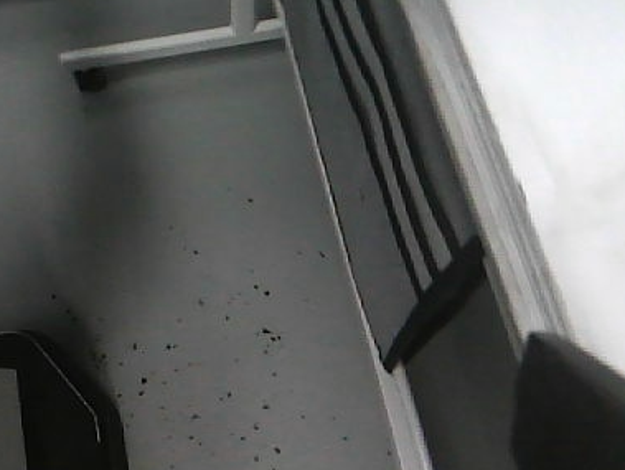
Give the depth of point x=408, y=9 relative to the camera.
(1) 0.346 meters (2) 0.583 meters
(1) 0.346 meters

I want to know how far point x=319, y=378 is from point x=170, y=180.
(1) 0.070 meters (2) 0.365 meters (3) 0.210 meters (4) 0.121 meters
(2) 0.365 meters

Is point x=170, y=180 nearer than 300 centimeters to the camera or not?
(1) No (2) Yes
(2) Yes

